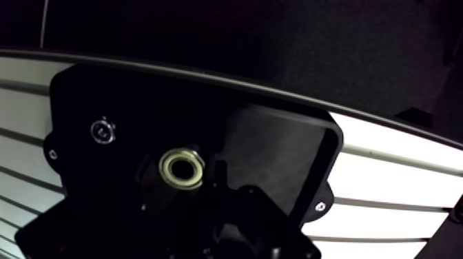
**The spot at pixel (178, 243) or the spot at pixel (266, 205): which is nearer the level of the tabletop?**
spot at pixel (266, 205)

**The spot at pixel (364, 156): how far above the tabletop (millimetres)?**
0

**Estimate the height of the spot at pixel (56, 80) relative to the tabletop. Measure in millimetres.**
17

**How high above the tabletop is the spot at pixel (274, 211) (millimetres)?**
76

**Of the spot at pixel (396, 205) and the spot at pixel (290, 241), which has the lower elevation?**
spot at pixel (396, 205)

